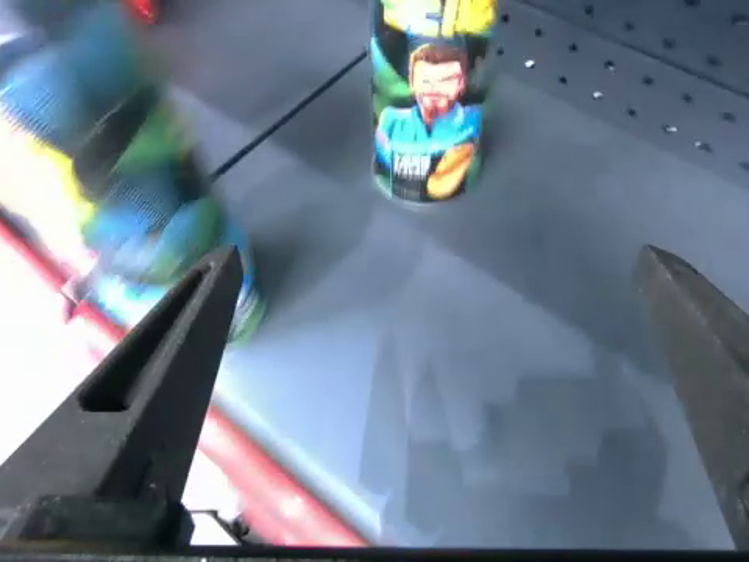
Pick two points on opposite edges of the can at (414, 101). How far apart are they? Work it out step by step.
Real size ≈ 5.3 cm
Opposite edges: (373, 101), (484, 101)
Size in the image = 484 - 373 = 111 px
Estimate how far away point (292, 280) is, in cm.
28.0
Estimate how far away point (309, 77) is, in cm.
36.5
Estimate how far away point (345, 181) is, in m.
0.315
